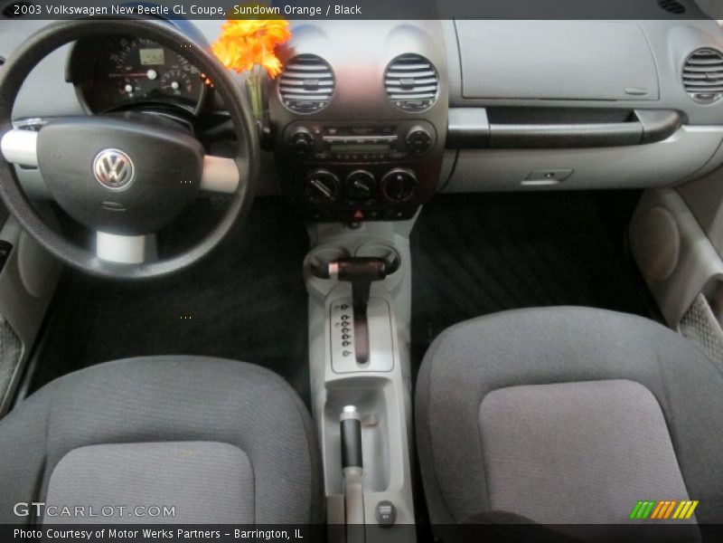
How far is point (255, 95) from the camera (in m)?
0.915
